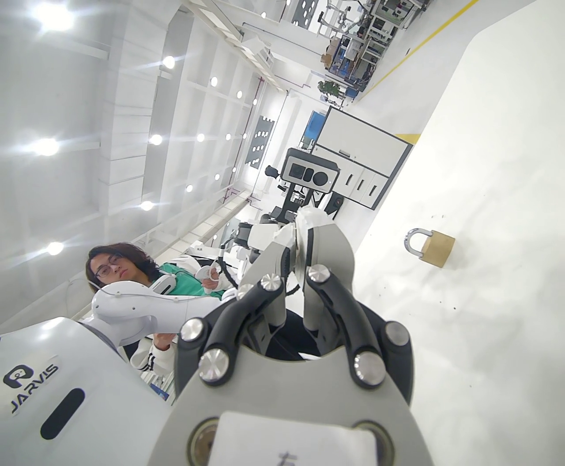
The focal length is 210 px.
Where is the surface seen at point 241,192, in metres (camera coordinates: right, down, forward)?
(-1.381, -0.904, 6.543)

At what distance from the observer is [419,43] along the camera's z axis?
289.2cm

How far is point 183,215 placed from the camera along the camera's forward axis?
18.287 ft

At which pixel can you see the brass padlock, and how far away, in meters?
(435,250), 0.285 meters

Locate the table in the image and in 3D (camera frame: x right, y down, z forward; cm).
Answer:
(486, 177), at (26.2, -5.7, 26.6)

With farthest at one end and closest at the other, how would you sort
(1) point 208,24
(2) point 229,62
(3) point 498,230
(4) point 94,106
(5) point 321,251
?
(2) point 229,62 → (1) point 208,24 → (4) point 94,106 → (3) point 498,230 → (5) point 321,251

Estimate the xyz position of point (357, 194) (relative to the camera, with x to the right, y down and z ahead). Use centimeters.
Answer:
(74.7, -28.7, 222.4)

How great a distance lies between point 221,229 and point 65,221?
3.46 metres

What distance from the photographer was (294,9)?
5088 mm

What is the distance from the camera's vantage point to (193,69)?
3.96 m

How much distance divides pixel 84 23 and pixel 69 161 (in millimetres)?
1821

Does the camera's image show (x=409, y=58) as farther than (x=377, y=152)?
Yes

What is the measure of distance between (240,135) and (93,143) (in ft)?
12.42

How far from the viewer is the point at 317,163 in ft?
0.82

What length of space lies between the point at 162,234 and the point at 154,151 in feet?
6.86

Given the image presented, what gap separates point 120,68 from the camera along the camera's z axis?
2.79m

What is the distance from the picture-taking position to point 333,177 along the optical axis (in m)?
0.26

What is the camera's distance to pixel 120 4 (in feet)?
7.81

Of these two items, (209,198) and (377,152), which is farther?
(209,198)
